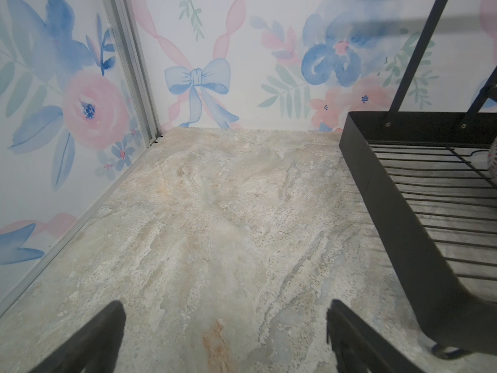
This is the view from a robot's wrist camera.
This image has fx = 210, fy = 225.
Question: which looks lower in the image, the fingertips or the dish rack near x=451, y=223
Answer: The fingertips.

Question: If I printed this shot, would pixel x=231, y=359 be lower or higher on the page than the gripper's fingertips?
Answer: Lower.

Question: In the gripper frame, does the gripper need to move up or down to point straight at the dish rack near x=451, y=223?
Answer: Down.

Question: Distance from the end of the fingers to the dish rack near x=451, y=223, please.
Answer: Approx. 28.4 cm.

